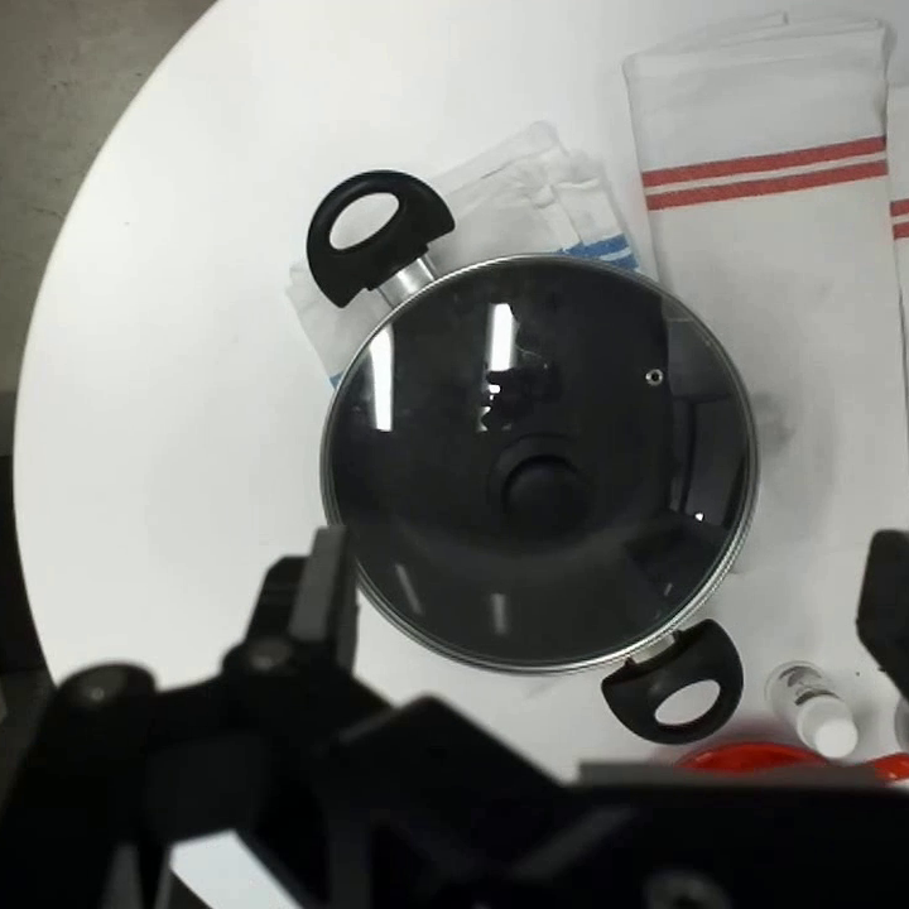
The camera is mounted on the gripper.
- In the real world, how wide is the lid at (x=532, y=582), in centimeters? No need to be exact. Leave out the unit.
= 25
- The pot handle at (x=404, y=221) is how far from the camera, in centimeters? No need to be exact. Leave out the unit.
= 51
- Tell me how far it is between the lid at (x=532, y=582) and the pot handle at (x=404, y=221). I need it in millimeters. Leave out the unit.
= 225
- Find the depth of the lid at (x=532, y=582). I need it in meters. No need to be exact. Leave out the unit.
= 0.56
